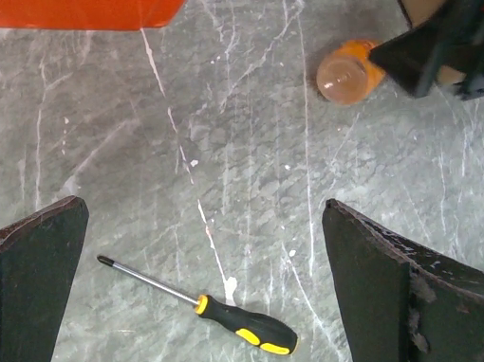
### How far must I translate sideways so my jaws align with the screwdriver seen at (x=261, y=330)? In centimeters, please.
4.3 cm right, approximately.

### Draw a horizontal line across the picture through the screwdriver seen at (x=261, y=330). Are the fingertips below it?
No.

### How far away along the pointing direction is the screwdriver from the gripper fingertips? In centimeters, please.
3.2 cm from the fingertips.

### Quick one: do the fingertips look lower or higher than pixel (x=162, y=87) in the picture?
In the picture, the fingertips appear lower than pixel (x=162, y=87).

